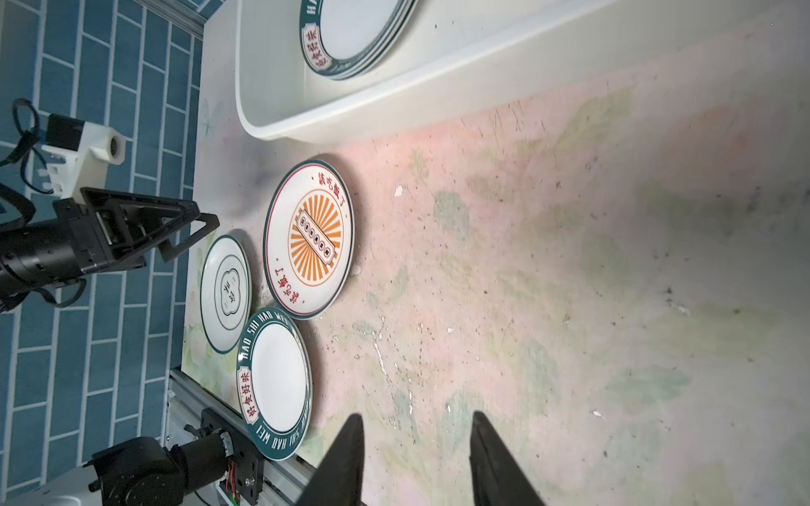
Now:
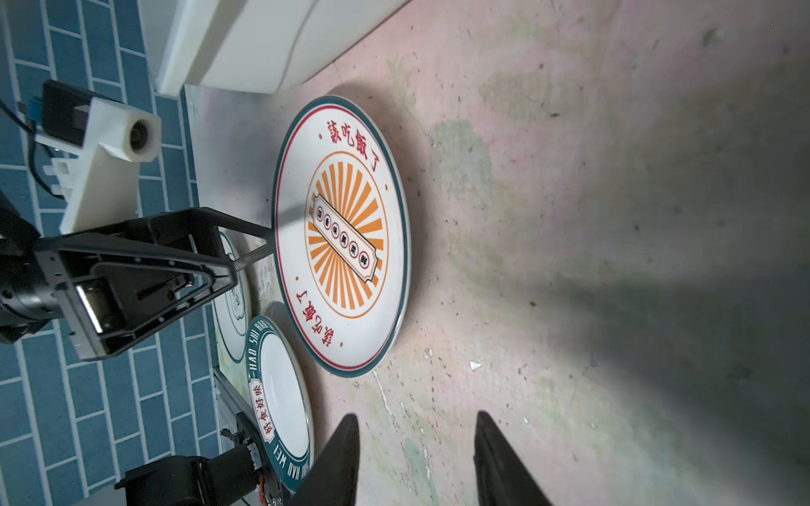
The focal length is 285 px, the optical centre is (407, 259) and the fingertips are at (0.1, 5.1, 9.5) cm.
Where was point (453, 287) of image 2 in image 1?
[441, 283]
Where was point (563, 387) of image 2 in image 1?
[498, 336]
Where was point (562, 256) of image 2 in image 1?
[502, 267]
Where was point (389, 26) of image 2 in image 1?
[414, 131]
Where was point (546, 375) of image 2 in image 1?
[490, 330]
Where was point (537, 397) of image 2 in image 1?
[484, 344]
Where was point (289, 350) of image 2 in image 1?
[296, 335]
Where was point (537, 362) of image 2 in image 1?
[486, 323]
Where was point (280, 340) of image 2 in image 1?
[284, 328]
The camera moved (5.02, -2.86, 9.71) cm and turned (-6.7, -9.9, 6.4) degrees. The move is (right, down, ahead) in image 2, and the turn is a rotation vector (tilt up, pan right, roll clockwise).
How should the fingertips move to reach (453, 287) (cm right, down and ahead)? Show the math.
Same point in image 1: (441, 283)
Lens distortion: small
Corrected for the turn = (441, 283) rotated by (6.7, 9.9, -6.4) degrees = (493, 243)
Parallax in y = 243 - 287 = -44 px
Pixels from centre = 243 - 259 = -16 px
Depth = (focal length · move down - pixels from centre · move ahead) / parallax = (285 · (-2.86) - (-16) · 9.71) / (-44) = (-815.1 - (-155.36)) / (-44) = -659.74 / (-44) = 15.0 cm
Right of the camera = (x - centre x) · depth / focal length = (453 - 407) · 15.0 / 285 = 2.4 cm
Down from the camera = (y - centre y) · depth / focal length = (287 - 259) · 15.0 / 285 = 1.5 cm
From the fingertips = (right, down, depth) - fingertips = (2.4, 1.5, 15.0) - (0.1, 5.1, 9.5) = (2.3, -3.6, 5.5) cm
Would the fingertips close on that exact spot? no
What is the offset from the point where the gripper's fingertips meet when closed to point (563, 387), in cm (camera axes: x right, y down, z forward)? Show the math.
Same point in image 1: (498, 336)
Lens distortion: small
Corrected for the turn = (498, 336) rotated by (6.7, 9.9, -6.4) degrees = (560, 292)
Parallax in y = 292 - 387 = -95 px
Pixels from centre = 292 - 259 = 33 px
Depth = (focal length · move down - pixels from centre · move ahead) / parallax = (285 · (-2.86) - 33 · 9.71) / (-95) = (-815.1 - 320.43) / (-95) = -1135.53 / (-95) = 12.0 cm
Right of the camera ≈ 6.6 cm
Down from the camera ≈ 5.0 cm
From the fingertips = (right, down, depth) - fingertips = (6.6, 5.0, 12.0) - (0.1, 5.1, 9.5) = (6.5, -0.1, 2.5) cm
Would the fingertips close on that exact spot? no
